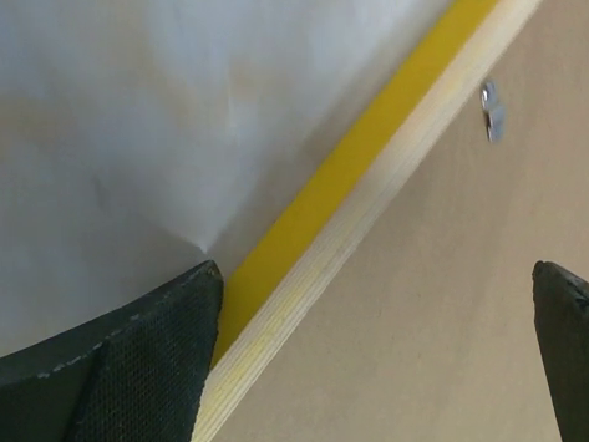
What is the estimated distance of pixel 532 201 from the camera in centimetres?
22.7

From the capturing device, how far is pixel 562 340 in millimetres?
117

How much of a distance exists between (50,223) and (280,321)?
0.07 metres

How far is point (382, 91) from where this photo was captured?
169mm

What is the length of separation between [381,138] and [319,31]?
37 millimetres

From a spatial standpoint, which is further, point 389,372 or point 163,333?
point 389,372

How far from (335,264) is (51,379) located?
0.330 feet

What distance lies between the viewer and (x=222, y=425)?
16.6cm

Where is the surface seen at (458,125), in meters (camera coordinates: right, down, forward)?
(0.059, -0.035, 0.187)

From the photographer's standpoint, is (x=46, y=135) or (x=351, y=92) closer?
(x=46, y=135)

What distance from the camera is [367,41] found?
16.1cm

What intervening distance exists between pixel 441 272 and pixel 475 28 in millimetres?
91

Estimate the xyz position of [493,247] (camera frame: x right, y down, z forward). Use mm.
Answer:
(85, 11, 220)

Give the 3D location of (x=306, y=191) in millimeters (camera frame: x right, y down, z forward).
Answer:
(4, -9, 165)

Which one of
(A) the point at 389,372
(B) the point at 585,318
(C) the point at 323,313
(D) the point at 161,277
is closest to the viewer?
(B) the point at 585,318

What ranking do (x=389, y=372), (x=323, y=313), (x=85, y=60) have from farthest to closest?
1. (x=389, y=372)
2. (x=323, y=313)
3. (x=85, y=60)

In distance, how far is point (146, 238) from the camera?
0.14m

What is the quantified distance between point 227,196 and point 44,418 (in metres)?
0.08

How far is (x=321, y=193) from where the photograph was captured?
0.16 meters

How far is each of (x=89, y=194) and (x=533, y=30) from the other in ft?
0.55

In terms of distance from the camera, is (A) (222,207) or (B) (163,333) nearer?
(B) (163,333)

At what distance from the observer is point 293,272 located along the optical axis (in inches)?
6.20

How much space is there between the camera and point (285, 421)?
0.597 feet
